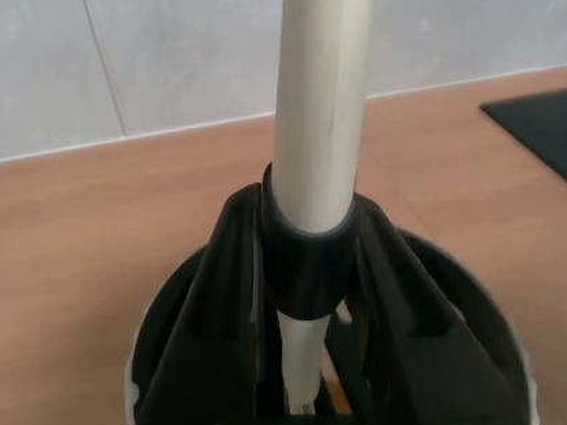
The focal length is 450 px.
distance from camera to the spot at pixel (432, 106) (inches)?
27 inches.
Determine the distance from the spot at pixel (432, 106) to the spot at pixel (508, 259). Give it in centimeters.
31 centimeters.
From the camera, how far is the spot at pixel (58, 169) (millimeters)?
549 millimeters.
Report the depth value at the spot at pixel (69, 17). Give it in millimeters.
531 millimeters.
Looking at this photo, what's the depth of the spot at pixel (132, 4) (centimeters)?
54 centimeters.
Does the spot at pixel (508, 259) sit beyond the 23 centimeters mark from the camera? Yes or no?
Yes.
